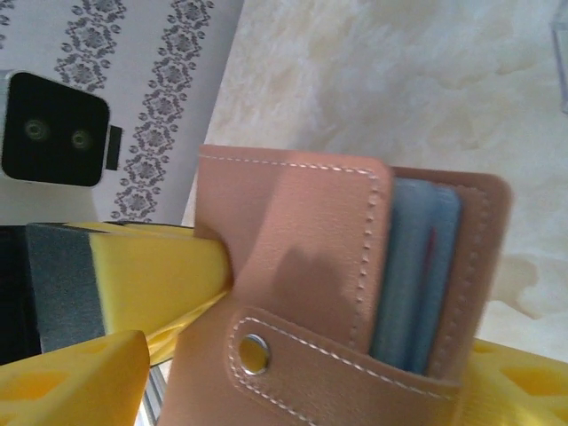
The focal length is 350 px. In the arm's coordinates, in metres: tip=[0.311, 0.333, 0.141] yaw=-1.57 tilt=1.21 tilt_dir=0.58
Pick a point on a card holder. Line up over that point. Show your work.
Card holder: at (302, 257)
Spot straight below the gripper: (514, 360)
Offset right in the image: about 0.023 m (measured parallel to the ground, though from here the point appears left of the landing spot)
Offset up in the image: about 0.017 m
Image right, in the arm's axes = (cos(yaw), sin(yaw)) = (cos(-1.57), sin(-1.57)) = (0.001, -1.000)
Image up, in the arm's axes = (-sin(yaw), cos(yaw)) = (1.000, 0.001)
Move = offset right * image right + offset up * image up = 0.023 * (0.001, -1.000) + 0.017 * (1.000, 0.001) = (0.017, -0.023) m
Target = tip + move = (0.311, 0.333) + (0.017, -0.023) = (0.328, 0.310) m
Distance to move = sqrt(0.017^2 + (-0.023)^2) = 0.029 m
Lined up already (within 0.02 m)? 0.029 >= 0.02, so no
